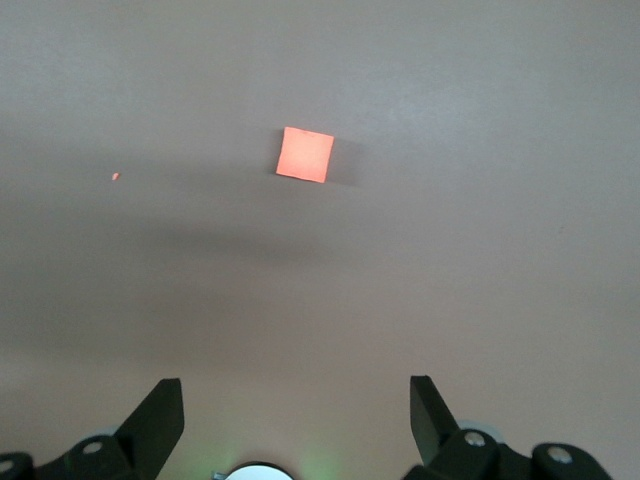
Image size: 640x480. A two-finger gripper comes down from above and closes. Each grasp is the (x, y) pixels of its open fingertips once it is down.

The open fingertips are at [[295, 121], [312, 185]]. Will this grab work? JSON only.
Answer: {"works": true}

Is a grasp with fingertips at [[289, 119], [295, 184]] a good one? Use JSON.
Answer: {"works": true}

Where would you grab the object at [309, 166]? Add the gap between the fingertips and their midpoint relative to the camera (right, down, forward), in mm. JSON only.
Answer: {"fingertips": [[277, 148], [336, 161]], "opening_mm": 83, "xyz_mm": [-21, -118, 526]}

